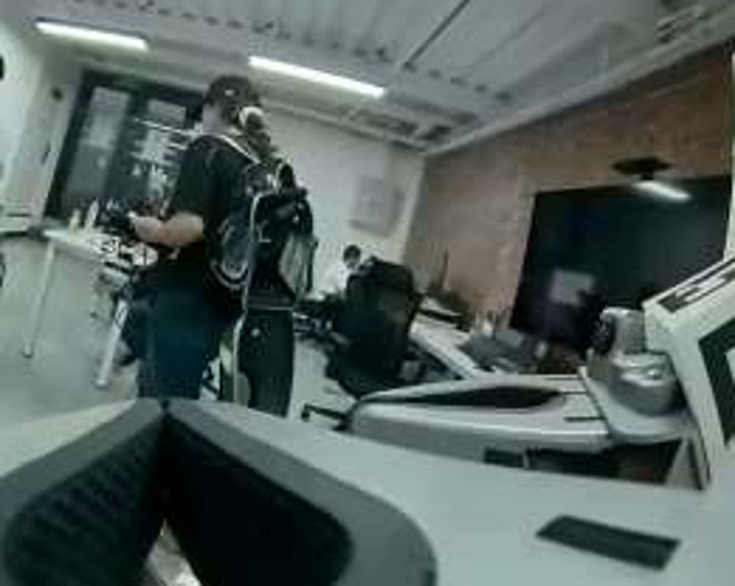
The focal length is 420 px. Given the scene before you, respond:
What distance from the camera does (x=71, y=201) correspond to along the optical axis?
11.586 feet

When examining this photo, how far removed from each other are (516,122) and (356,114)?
5.690ft

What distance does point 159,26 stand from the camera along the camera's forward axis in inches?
127.35

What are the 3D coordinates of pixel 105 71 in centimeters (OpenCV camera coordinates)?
(-255.3, -229.8, 341.9)

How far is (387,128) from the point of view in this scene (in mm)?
4792

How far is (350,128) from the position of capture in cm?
473.0

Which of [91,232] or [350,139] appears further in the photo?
[350,139]

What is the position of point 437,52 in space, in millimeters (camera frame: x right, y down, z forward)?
(734, -1976, 3516)

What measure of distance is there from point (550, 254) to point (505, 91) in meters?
2.433

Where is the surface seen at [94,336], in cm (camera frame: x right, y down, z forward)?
(-181.4, 38.6, 256.4)

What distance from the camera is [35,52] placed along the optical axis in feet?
10.084

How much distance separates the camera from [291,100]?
4.358 meters

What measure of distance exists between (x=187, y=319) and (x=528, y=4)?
2.881 metres

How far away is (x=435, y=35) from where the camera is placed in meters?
3.207

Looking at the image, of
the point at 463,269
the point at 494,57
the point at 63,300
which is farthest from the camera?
the point at 463,269

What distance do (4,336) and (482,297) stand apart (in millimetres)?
3542

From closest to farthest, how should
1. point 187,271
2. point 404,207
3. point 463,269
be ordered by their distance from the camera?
point 187,271, point 463,269, point 404,207

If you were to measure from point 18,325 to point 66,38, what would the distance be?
3105 millimetres

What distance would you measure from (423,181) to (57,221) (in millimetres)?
4255

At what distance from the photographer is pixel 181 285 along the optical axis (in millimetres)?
1165

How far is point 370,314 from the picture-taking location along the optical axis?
2.633 m

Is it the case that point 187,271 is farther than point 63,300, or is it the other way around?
point 63,300

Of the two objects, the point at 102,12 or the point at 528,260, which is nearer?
the point at 528,260
